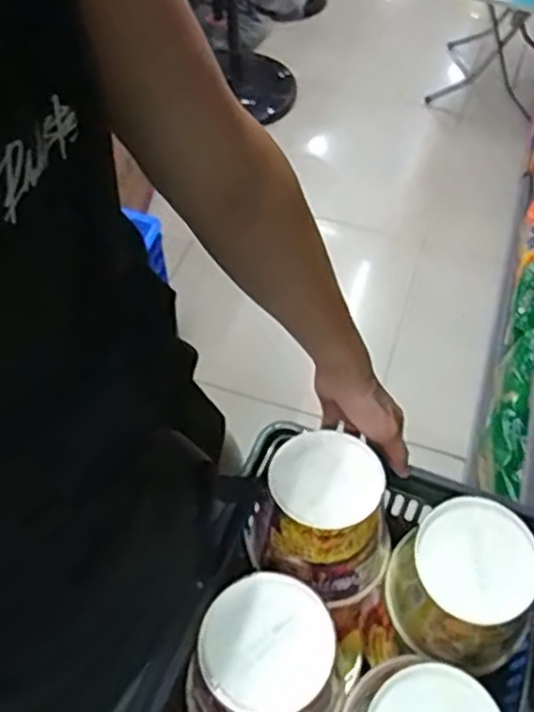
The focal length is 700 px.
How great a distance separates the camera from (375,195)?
2.62 meters

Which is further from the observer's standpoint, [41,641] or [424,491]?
[424,491]

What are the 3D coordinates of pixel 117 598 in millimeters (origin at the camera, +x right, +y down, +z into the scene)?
(-93, 150, 459)

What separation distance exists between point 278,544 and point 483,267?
171.9cm

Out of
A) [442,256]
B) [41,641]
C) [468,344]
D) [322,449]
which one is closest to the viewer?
[41,641]

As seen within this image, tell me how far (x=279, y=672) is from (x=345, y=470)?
0.18 metres

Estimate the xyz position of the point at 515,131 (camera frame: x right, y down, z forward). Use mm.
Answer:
(801, -723, 2179)

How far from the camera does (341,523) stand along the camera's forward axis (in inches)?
23.94

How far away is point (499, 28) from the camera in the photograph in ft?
7.21

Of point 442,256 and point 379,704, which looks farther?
point 442,256

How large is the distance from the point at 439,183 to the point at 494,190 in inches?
9.55

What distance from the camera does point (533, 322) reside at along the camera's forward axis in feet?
4.58

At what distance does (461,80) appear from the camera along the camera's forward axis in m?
2.39

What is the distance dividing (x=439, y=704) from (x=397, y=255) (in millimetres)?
1796

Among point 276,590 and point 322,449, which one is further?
point 322,449

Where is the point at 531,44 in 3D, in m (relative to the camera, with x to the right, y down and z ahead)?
(0.929, -1.093, 2.351)

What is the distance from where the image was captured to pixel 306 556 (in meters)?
0.62

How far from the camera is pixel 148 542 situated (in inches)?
18.21

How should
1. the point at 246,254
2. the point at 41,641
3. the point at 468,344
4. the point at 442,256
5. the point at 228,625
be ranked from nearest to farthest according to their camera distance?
the point at 41,641, the point at 246,254, the point at 228,625, the point at 468,344, the point at 442,256

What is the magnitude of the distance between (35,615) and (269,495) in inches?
10.26

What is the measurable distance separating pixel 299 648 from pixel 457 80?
2299 mm

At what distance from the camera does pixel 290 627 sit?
565mm

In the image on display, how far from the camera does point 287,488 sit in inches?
25.04
